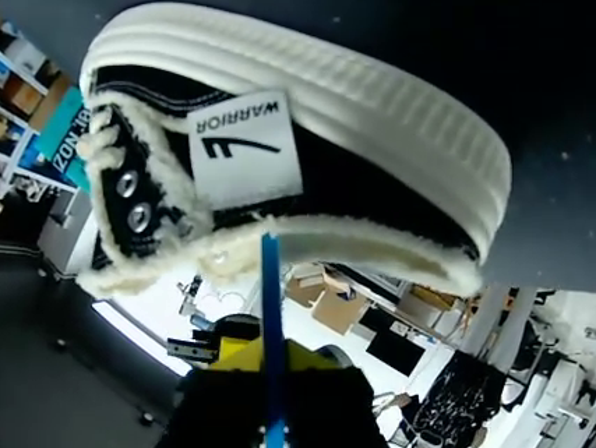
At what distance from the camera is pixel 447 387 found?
4.268 ft

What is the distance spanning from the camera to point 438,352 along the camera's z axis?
2.797 metres

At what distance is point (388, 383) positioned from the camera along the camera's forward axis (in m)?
2.945

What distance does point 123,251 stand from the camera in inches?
3.71

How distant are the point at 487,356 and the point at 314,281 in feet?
3.848

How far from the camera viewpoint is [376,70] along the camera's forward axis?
0.088m

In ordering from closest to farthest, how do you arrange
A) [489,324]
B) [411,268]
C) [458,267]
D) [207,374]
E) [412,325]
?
[207,374]
[458,267]
[411,268]
[489,324]
[412,325]

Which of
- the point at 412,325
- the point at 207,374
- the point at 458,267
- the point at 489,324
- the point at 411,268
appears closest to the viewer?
the point at 207,374

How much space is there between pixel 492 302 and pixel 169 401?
3.631m

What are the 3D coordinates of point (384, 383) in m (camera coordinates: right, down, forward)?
(1.046, 1.833, 2.952)

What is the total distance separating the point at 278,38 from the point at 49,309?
15.752ft

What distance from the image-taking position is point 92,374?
9.375 ft

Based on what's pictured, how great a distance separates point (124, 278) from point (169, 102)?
7.4cm

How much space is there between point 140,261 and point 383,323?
10.430 feet

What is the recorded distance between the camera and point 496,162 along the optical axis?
85 millimetres

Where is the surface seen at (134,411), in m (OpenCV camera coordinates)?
(-2.069, 2.460, 2.805)

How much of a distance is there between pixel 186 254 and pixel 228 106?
0.052 m

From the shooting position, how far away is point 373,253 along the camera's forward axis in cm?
13.2

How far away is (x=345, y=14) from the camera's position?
0.237ft

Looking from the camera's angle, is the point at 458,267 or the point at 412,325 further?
the point at 412,325

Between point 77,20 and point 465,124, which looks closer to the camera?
point 465,124

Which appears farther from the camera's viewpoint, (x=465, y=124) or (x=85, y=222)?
(x=85, y=222)

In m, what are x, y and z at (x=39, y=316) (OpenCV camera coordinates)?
(-3.766, 1.369, 2.897)
